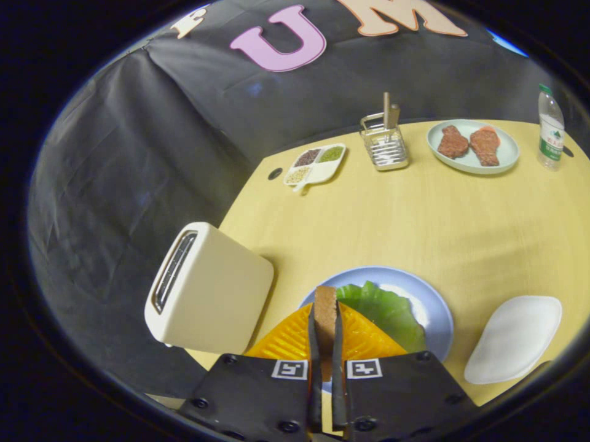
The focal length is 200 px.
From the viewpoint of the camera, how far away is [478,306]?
0.141 meters

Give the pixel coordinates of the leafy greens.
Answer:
(387, 307)

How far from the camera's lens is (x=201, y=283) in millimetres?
236

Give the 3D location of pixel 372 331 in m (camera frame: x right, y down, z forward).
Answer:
(0.041, 0.071, 0.090)

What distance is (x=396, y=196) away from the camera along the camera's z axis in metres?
0.318

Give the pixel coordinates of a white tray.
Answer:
(513, 337)

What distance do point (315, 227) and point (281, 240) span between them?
0.079 m

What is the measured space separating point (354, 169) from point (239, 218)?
13.62 inches

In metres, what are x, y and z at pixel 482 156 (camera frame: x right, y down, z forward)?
(0.335, -0.147, 0.232)

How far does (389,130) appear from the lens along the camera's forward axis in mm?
292

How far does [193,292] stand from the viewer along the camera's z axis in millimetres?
224

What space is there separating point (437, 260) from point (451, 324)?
0.337 ft

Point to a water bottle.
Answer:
(550,127)

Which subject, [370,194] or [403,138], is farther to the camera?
[403,138]

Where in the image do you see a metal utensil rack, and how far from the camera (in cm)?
(384,142), 32.5 cm

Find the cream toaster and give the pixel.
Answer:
(209,294)

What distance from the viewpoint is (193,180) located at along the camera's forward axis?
0.720 metres

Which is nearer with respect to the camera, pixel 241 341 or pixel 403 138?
pixel 241 341

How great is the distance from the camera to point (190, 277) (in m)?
0.224

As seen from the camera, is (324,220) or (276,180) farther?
(276,180)

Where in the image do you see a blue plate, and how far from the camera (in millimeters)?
(436, 310), 167 millimeters

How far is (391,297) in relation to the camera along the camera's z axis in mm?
196

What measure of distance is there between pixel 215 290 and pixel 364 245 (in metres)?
0.233
